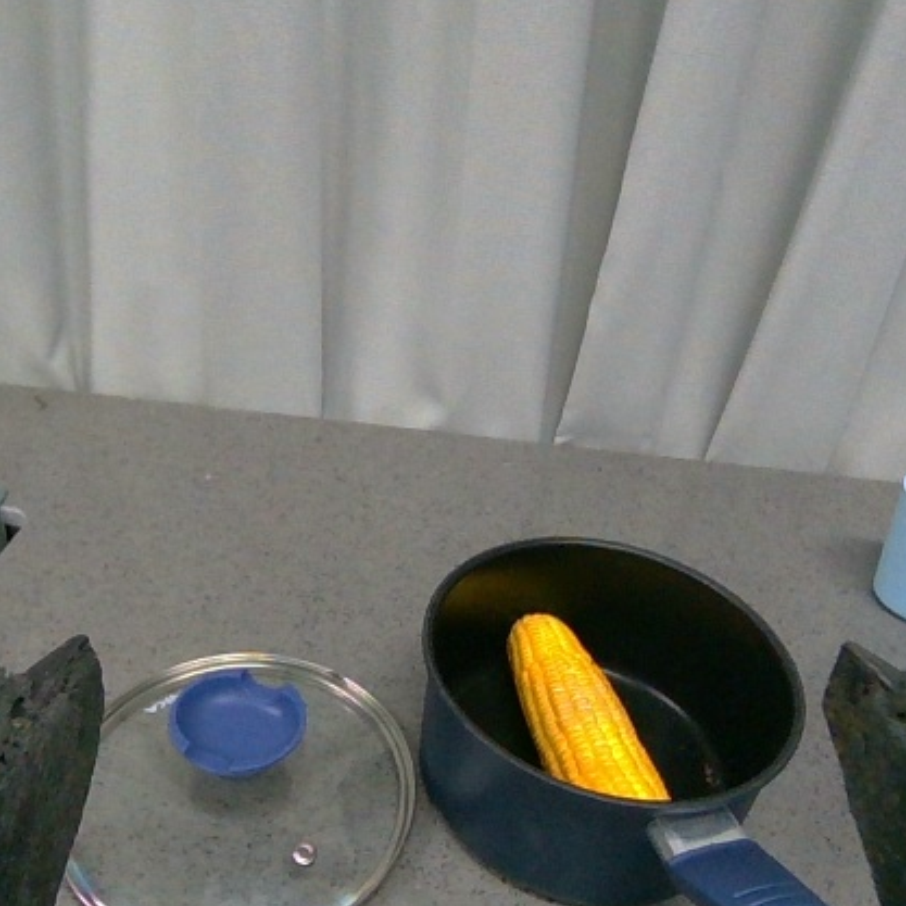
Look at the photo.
You're trying to reach the pot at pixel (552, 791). Move left or right?
Right.

How much should the hand move up or down, in its own frame, to line up with the pot? Answer in meters.
0.193 m down.

How far forward must the end effector still travel before its fingertips come level with the pot? Answer in meters.
0.156 m.

